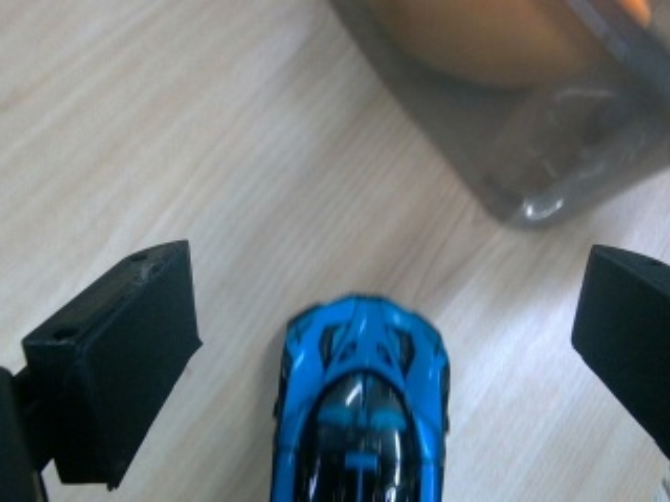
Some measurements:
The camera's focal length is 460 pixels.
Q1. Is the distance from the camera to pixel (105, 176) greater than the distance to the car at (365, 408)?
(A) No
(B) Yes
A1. B

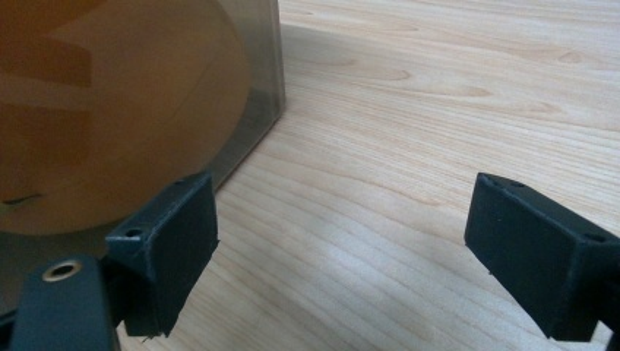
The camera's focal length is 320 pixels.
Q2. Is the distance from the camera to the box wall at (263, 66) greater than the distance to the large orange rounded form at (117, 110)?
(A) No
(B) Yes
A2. B

